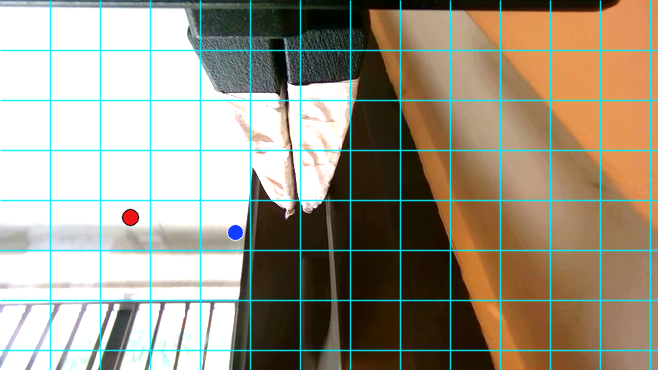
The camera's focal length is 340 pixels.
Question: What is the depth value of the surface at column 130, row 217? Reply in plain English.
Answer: Close to 1.70 m.

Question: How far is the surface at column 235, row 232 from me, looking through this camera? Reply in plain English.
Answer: I'd estimate 1.85 m.

